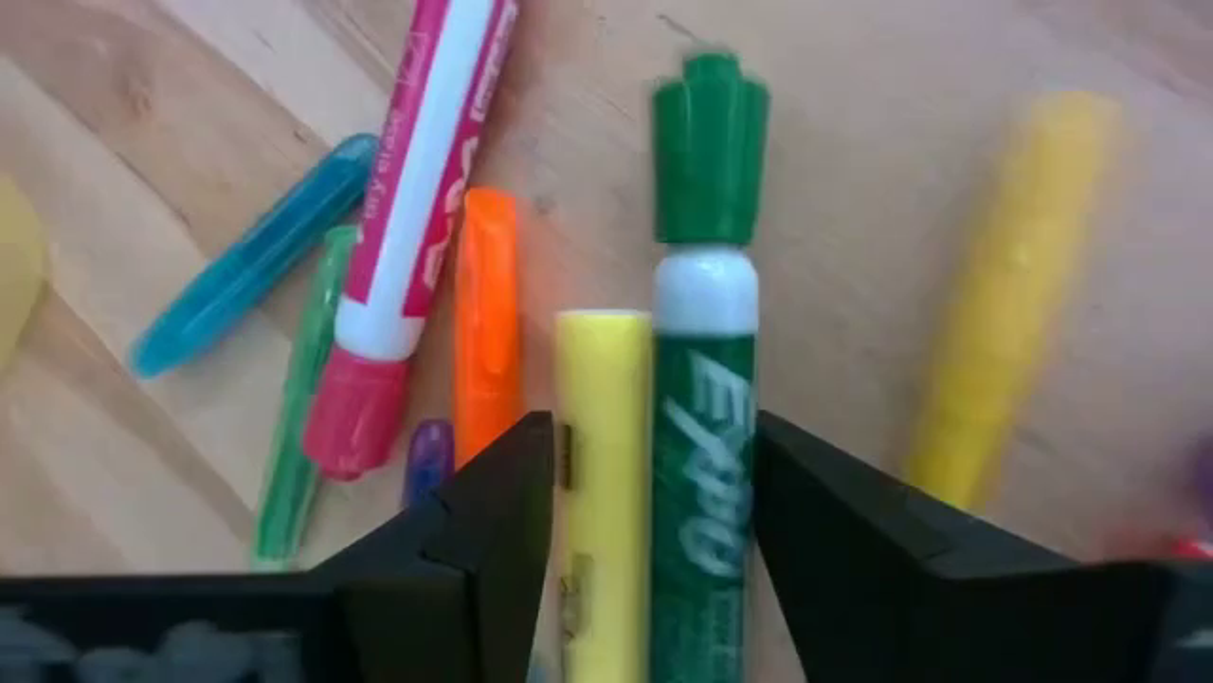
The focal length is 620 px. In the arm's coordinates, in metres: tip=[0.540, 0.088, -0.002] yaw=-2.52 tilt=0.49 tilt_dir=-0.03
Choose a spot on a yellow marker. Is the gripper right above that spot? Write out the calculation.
Yellow marker: at (601, 486)
Going straight down, the gripper lands at: (663, 443)
Gap right in the picture ≈ -0.005 m
Gap up in the picture ≈ -0.004 m
Picture right, in the arm's axes = (cos(yaw), sin(yaw)) = (cos(-2.52), sin(-2.52)) = (-0.813, -0.582)
Picture up, in the arm's axes = (-sin(yaw), cos(yaw)) = (0.582, -0.813)
Move = gap right × picture right + gap up × picture up = -0.005 × (-0.813, -0.582) + (-0.004) × (0.582, -0.813) = (0.002, 0.006) m
New position = tip + move = (0.540, 0.088) + (0.002, 0.006) = (0.542, 0.094) m
Distance to move = √(0.002² + 0.006²) = 0.006 m
Lined up (within 0.02 m)? 0.006 < 0.02, so yes
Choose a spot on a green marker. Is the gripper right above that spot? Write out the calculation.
Green marker: at (704, 361)
Going straight down, the gripper lands at: (663, 443)
Gap right in the picture ≈ 0.011 m
Gap up in the picture ≈ 0.017 m
Picture right, in the arm's axes = (cos(yaw), sin(yaw)) = (cos(-2.52), sin(-2.52)) = (-0.813, -0.582)
Picture up, in the arm's axes = (-sin(yaw), cos(yaw)) = (0.582, -0.813)
Move = gap right × picture right + gap up × picture up = 0.011 × (-0.813, -0.582) + 0.017 × (0.582, -0.813) = (0.001, -0.020) m
New position = tip + move = (0.540, 0.088) + (0.001, -0.020) = (0.541, 0.068) m
Distance to move = √(0.001² + (-0.020)²) = 0.02002 m
Lined up (within 0.02 m)? 0.02002 ≥ 0.02, so no
